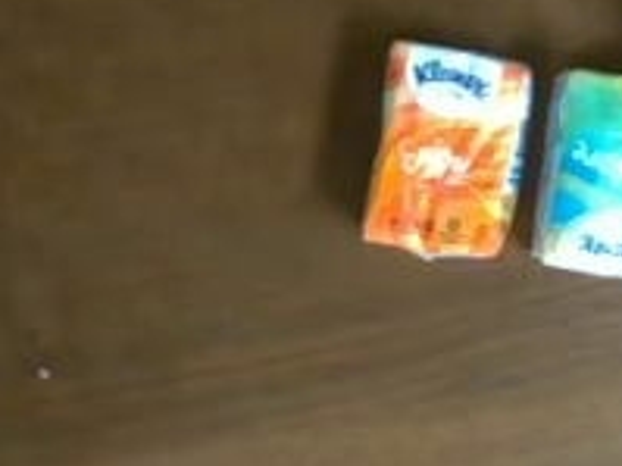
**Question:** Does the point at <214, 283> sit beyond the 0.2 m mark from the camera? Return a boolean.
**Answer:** True

